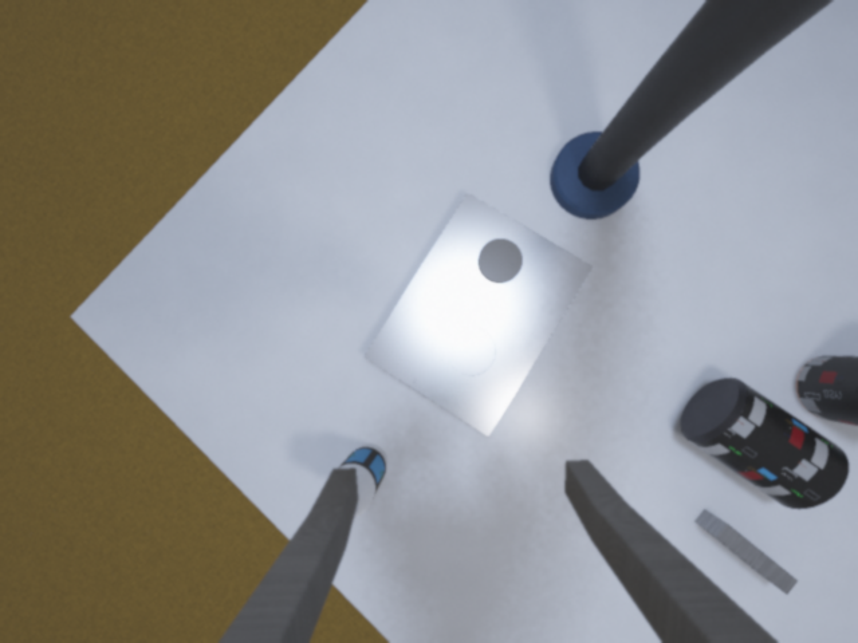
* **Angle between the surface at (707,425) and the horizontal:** 89°
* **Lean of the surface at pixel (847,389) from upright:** 0°
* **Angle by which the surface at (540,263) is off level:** 0°
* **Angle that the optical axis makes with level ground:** 86°
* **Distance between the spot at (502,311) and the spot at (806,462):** 11.4 inches
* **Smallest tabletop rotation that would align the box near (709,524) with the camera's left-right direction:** 39°
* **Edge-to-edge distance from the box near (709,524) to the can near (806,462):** 1.7 inches
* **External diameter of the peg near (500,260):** 1.8 inches
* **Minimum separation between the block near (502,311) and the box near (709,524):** 8.9 inches
